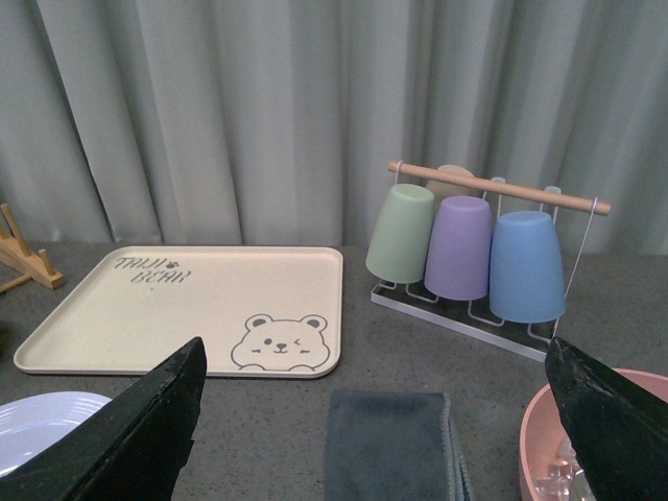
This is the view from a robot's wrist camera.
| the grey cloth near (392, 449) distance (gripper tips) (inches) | 12.3 |
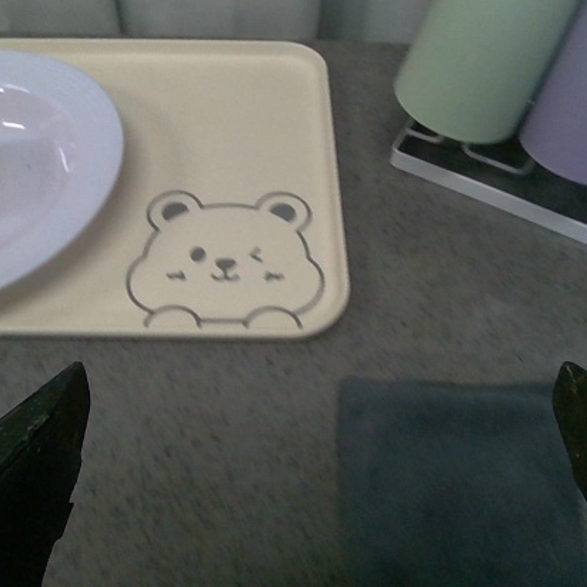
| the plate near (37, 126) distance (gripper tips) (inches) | 14.7 |
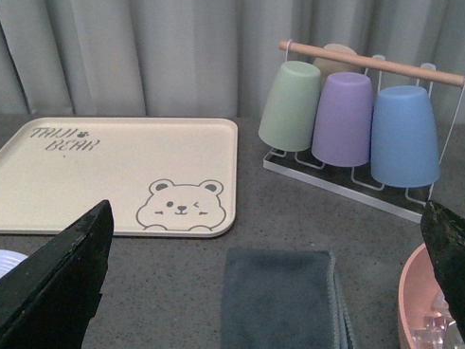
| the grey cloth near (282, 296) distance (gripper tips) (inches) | 12.4 |
